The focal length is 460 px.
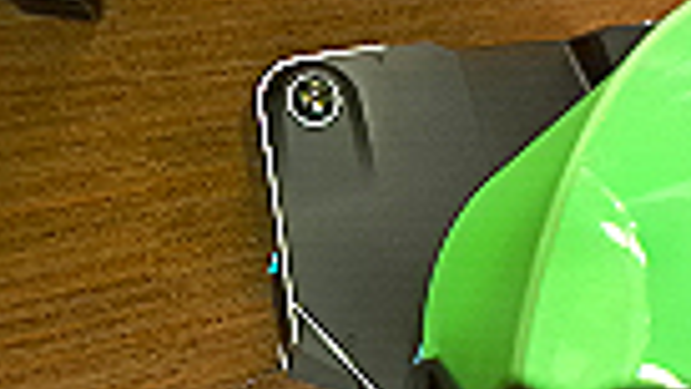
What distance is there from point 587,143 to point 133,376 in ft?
2.492

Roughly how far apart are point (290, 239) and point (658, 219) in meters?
0.327

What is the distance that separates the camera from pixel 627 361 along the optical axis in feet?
0.548

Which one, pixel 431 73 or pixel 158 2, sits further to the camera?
pixel 158 2

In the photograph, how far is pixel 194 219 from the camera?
0.686 m

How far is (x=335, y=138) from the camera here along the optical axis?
0.483 m

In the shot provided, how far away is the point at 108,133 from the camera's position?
2.297 feet

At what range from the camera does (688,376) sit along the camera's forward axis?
6.35 inches

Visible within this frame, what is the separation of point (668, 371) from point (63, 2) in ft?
2.909

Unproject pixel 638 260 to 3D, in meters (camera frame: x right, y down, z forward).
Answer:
(0.114, 0.026, 0.173)

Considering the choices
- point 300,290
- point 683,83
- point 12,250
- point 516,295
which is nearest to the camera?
point 516,295

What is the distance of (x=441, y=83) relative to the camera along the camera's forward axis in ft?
1.685

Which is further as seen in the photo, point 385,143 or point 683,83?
point 385,143

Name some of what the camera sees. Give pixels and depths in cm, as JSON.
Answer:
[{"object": "green bowl", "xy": [658, 219], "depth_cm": 16.8}]

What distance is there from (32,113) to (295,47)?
0.401 m

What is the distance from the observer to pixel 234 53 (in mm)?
739

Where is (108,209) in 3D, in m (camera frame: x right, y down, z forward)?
(-0.345, 0.022, 0.687)

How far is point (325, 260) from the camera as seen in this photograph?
441 millimetres
